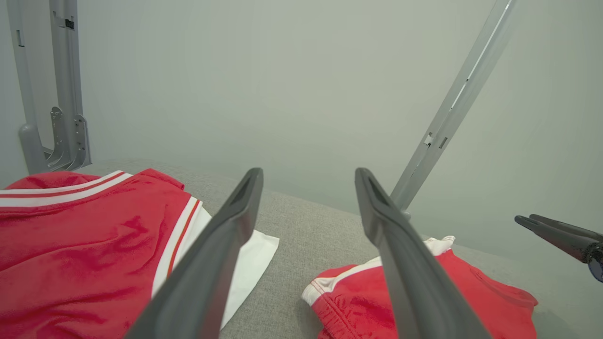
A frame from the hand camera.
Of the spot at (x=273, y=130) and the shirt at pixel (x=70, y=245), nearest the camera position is the shirt at pixel (x=70, y=245).
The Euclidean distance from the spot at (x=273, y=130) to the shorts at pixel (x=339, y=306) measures 0.521 meters.
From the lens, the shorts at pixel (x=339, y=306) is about 0.187 meters away.
